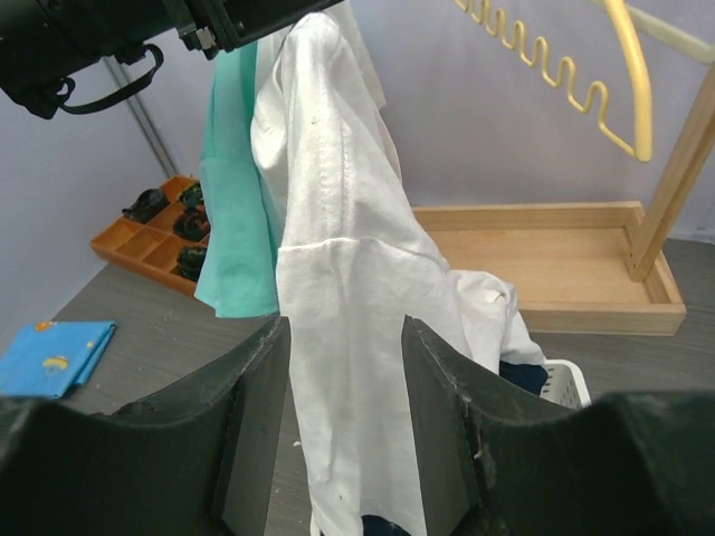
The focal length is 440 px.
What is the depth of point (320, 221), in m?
0.163
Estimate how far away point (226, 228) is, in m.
0.369
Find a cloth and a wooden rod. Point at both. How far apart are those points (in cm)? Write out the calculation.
Cloth: pixel (53, 356), depth: about 75.4 cm
Wooden rod: pixel (694, 145), depth: about 48.9 cm
Gap in the image plane: about 95.0 cm
Depth gap = 75.4 - 48.9 = 26.5 cm
Straight-line distance = sqrt(gap in the image plane^2 + depth gap^2) = sqrt(95.0^2 + 26.5^2) = 98.6 cm
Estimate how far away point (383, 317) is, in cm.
18.3
